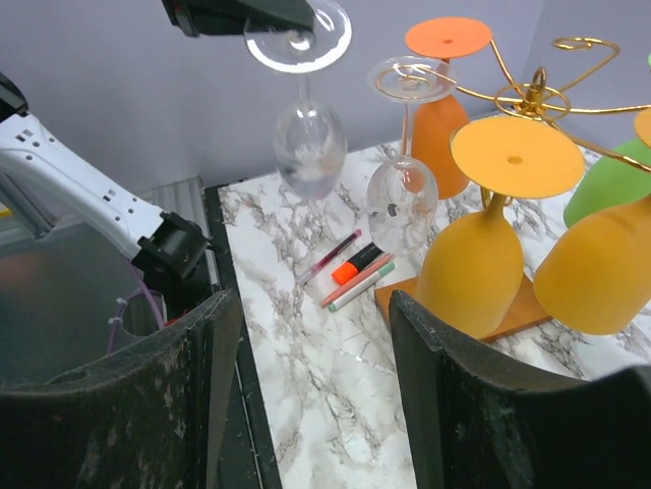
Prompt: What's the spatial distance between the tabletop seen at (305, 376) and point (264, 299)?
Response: 14.0 centimetres

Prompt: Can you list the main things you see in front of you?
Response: Wine glasses, metal rack, pens, marbled tabletop, robot arm

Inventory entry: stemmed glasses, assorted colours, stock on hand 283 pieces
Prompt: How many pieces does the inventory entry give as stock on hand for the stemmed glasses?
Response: The entry gives 283 pieces as stock on hand.

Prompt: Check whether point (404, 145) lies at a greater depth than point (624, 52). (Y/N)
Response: N

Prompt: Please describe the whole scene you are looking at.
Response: A gold-coloured rack with upside-down stemmed glasses, some clear and others orange, yellow or green, stands on a white marbled surface. Several pens and markers lie nearby. On the left, a white and black robot arm is in view, and a black gripper is at a clear glass near the top.

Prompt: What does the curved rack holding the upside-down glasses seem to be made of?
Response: The curved rack seems to be made of shiny gold-coloured metal wire.

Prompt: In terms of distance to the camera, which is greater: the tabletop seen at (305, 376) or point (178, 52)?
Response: point (178, 52)

